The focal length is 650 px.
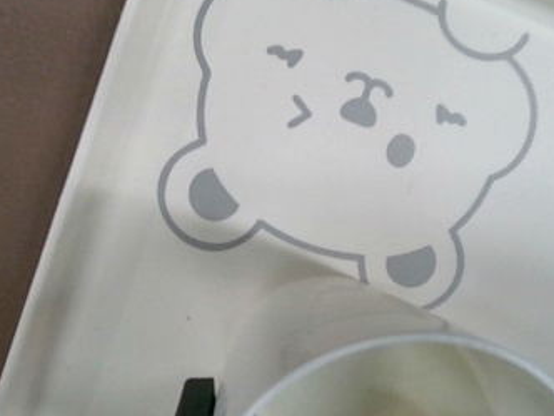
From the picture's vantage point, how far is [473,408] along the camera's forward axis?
0.182 metres

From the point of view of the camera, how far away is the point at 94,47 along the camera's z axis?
179mm

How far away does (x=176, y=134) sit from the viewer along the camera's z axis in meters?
0.181

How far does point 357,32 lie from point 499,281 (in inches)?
3.40

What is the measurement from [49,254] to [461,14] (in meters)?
0.134

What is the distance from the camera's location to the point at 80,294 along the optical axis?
184 mm

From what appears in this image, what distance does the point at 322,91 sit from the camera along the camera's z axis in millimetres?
184

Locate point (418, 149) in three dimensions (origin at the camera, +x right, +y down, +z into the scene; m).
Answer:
(0.041, -0.017, 0.190)

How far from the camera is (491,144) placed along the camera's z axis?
0.631 ft

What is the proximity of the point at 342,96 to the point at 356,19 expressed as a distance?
2.2cm

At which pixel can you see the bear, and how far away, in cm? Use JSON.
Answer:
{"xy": [354, 129], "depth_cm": 18.7}

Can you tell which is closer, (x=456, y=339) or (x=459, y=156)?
(x=456, y=339)

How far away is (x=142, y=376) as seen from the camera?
190 mm

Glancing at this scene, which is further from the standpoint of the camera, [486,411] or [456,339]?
[486,411]

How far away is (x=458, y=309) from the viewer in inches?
7.83

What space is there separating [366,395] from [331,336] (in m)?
0.073

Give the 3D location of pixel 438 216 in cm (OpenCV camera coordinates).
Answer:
(4.8, 0.2, 19.4)
